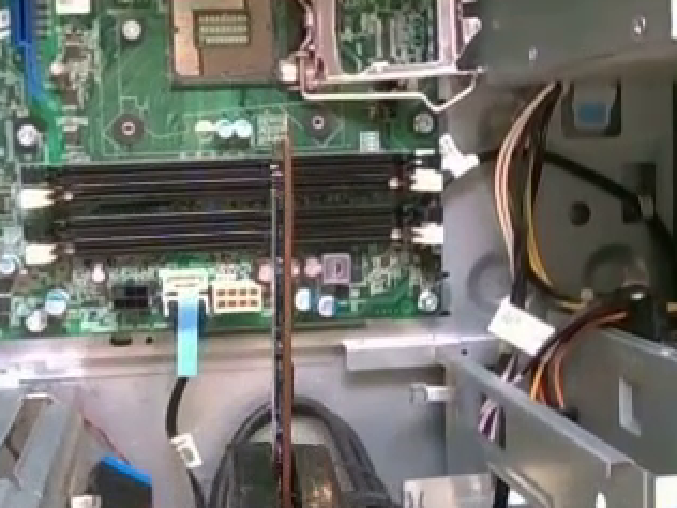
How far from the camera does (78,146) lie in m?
0.320

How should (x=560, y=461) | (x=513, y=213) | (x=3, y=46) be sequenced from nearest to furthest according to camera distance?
(x=560, y=461) → (x=3, y=46) → (x=513, y=213)

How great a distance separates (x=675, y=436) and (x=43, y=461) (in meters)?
0.200

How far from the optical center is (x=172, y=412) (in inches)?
13.30

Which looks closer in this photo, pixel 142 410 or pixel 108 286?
pixel 108 286

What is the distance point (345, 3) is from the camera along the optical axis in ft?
1.104

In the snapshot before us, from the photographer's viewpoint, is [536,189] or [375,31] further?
[536,189]

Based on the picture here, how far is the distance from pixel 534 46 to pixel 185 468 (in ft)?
0.706

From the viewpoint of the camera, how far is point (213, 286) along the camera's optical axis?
0.329 metres

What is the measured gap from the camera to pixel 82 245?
0.319 meters

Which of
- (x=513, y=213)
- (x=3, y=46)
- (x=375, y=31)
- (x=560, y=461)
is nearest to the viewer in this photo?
(x=560, y=461)

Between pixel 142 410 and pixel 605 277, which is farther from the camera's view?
pixel 605 277

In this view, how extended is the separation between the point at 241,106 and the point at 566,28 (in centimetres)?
12.8

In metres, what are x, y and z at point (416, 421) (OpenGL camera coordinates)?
(0.032, -0.072, -0.376)

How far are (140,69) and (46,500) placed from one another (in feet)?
0.548

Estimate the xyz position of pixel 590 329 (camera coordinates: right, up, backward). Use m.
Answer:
(0.093, -0.028, -0.335)

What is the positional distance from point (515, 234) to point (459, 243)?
2.3 centimetres

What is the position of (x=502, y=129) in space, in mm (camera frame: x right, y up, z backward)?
(68, 53, -367)

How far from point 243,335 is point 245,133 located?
0.085 metres

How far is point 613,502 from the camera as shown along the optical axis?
24.0cm

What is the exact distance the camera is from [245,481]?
0.150 meters

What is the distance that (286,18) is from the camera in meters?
0.332

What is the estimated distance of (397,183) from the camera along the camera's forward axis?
0.343 meters
